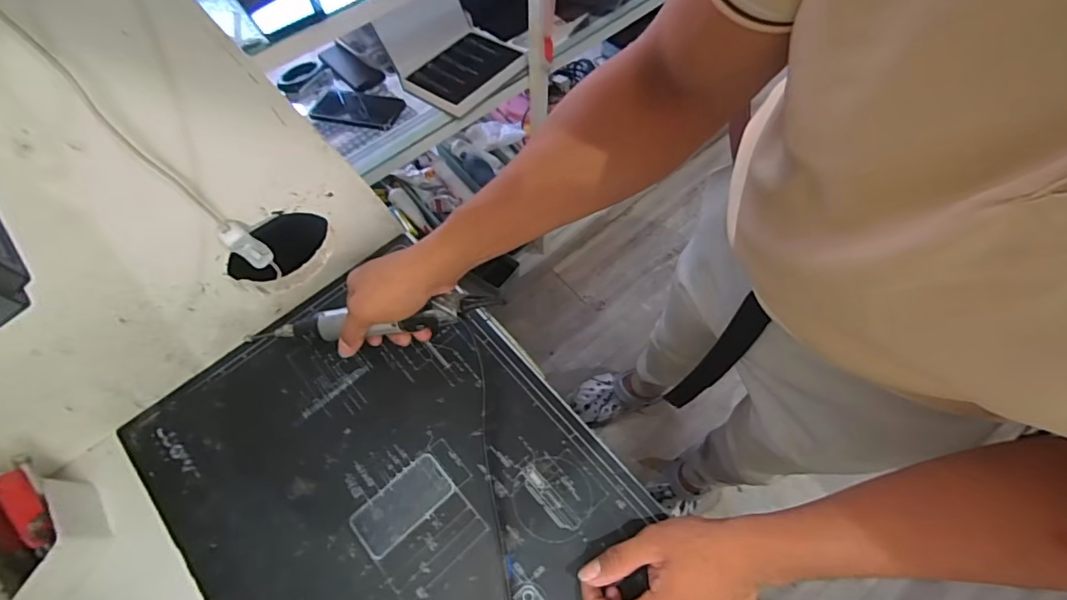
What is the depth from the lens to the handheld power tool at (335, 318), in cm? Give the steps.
Edges: (246, 340), (503, 298)
True size parallel to the image plane ≈ 25.9 cm
Apparent size = √((503 - 246)² + (340 - 298)²) = 260 px
Focal length ≈ 500 px
Distance = focal length · true size / apparent size = 500 · 25.9 / 260 = 49.8 cm
